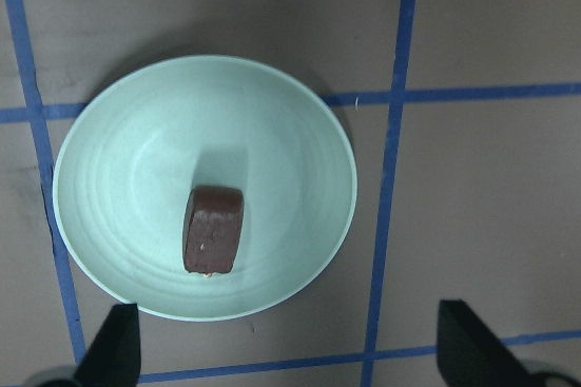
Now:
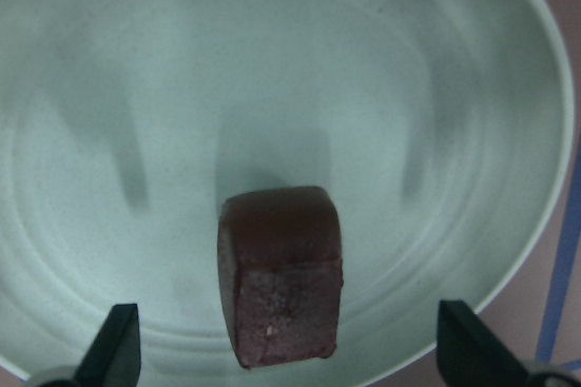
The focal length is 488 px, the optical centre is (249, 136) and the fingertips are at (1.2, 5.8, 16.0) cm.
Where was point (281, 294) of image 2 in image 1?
[210, 226]
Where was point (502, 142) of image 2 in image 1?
[331, 185]
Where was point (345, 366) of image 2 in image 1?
[243, 302]
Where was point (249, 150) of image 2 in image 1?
[210, 166]
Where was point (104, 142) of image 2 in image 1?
[144, 149]
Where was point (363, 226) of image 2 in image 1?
[263, 220]
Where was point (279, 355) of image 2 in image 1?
[205, 264]
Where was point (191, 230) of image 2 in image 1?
[175, 203]
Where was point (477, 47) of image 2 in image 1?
[320, 139]
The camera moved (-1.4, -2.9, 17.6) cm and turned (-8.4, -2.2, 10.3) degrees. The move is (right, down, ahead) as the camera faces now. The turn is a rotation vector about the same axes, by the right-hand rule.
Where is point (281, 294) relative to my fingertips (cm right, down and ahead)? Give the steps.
Match in image 1: (210, 226)
Lens distortion: small
Corrected for the turn = (210, 226) rotated by (8.4, 2.2, -10.3) degrees = (239, 157)
Disparity in y = 157 − 294 = -137 px
Pixels from centre = 157 − 136 = 21 px
Depth = (focal length × move down − pixels from centre × move ahead) ÷ disparity = (488 × (-2.9) − 21 × 17.6) ÷ (-137) = (-1415.2 − 369.6) ÷ (-137) = -1784.8 ÷ (-137) = 13.0 cm
Right of the camera = (x − centre x) × depth ÷ focal length = (281 − 249) × 13.0 ÷ 488 = 0.9 cm
Down from the camera = (y − centre y) × depth ÷ focal length = (294 − 136) × 13.0 ÷ 488 = 4.2 cm
From the fingertips = (right, down, depth) − fingertips = (0.9, 4.2, 13.0) − (1.2, 5.8, 16.0) = (-0.3, -1.6, -3.0) cm
Between the fingers? no
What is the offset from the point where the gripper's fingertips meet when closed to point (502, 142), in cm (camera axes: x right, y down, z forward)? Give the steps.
Match in image 1: (331, 185)
Lens distortion: small
Corrected for the turn = (331, 185) rotated by (8.4, 2.2, -10.3) degrees = (351, 97)
Disparity in x = 351 − 502 = -151 px
Pixels from centre = 351 − 249 = 102 px
Depth = (focal length × move right − pixels from centre × move ahead) ÷ disparity = (488 × (-1.4) − 102 × 17.6) ÷ (-151) = (-683.2 − 1795.2) ÷ (-151) = -2478.4 ÷ (-151) = 16.4 cm
Right of the camera = (x − centre x) × depth ÷ focal length = (502 − 249) × 16.4 ÷ 488 = 8.5 cm
Down from the camera = (y − centre y) × depth ÷ focal length = (142 − 136) × 16.4 ÷ 488 = 0.2 cm
From the fingertips = (right, down, depth) − fingertips = (8.5, 0.2, 16.4) − (1.2, 5.8, 16.0) = (7.3, -5.6, 0.4) cm
Between the fingers? no
